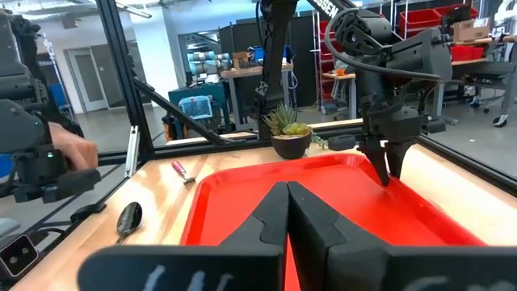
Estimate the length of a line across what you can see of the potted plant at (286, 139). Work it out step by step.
Physical size ≈ 9.5 cm
Edge pixels: (275, 151), (303, 123)
Apparent size = sqrt((303 - 275)^2 + (151 - 123)^2) = 40 px
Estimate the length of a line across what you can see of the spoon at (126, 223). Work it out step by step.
Physical size ≈ 3.6 cm
Edge pixels: (118, 219), (137, 228)
Apparent size = sqrt((137 - 118)^2 + (228 - 219)^2) = 21 px
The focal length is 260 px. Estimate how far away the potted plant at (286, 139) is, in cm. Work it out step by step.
Distance from the camera = focal length * physical size / apparent size = 260 * 9.5 / 40 = 61.8 cm
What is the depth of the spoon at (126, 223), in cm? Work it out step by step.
Distance from the camera = focal length * physical size / apparent size = 260 * 3.6 / 21 = 44.6 cm
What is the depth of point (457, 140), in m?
2.81
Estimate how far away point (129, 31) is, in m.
4.51
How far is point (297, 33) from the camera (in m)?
4.18
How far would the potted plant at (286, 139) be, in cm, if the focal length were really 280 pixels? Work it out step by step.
Distance from the camera = focal length * physical size / apparent size = 280 * 9.5 / 40 = 66.5 cm
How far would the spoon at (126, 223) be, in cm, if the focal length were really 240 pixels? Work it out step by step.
Distance from the camera = focal length * physical size / apparent size = 240 * 3.6 / 21 = 41.1 cm
